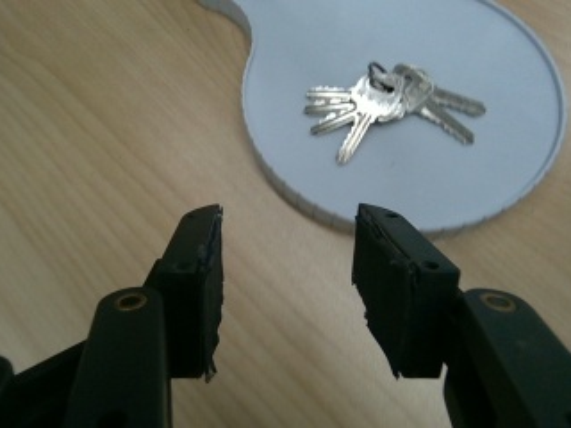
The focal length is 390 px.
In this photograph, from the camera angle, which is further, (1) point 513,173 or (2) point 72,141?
(2) point 72,141

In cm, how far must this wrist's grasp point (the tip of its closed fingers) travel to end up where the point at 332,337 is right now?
8.7

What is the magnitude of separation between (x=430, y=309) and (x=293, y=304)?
117 millimetres

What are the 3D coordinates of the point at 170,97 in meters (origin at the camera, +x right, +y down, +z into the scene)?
(-0.071, -0.072, 0.233)

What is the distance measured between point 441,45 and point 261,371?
0.666ft

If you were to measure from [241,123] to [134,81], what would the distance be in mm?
78

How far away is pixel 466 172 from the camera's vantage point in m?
0.20

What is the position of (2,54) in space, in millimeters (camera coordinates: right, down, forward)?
(-195, -111, 252)

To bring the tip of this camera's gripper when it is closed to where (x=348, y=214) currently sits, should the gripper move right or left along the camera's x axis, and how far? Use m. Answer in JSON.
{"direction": "right", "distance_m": 0.029}

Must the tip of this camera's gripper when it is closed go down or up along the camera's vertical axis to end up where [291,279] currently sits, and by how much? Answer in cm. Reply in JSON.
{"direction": "down", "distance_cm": 2.5}

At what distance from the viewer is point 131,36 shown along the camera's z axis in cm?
25.3

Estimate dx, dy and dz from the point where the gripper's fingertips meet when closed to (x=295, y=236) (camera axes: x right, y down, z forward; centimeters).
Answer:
(0.4, 0.5, 8.6)

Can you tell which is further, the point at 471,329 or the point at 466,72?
the point at 466,72

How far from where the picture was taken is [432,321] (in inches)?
2.96

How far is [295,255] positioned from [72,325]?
116 millimetres

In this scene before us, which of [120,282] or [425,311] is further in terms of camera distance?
[120,282]

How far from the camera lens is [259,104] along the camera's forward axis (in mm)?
213

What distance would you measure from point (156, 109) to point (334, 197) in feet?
0.40

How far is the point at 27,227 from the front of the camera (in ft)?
0.67

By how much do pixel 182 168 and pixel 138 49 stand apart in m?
0.10

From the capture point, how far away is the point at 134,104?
0.23 metres

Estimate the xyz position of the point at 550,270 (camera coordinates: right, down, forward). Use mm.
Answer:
(123, 26, 189)

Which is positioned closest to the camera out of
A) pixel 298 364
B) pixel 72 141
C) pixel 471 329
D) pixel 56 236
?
pixel 471 329

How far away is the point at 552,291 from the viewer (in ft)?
0.61

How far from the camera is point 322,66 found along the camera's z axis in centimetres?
22.4

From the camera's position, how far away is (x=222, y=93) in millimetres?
233

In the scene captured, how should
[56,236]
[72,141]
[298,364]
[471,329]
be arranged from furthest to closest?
[72,141]
[56,236]
[298,364]
[471,329]
